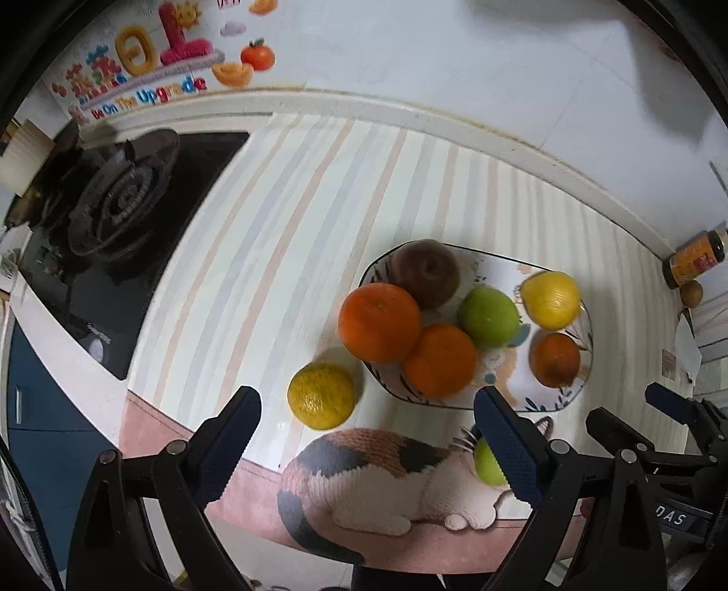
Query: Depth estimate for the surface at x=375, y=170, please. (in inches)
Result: 13.1 inches
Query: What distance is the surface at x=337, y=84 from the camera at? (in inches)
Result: 12.3 inches
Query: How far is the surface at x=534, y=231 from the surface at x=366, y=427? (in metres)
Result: 0.323 metres
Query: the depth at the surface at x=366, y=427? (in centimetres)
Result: 24.7 centimetres
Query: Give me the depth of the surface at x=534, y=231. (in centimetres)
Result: 31.9 centimetres
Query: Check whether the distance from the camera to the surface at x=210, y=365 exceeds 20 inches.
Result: no
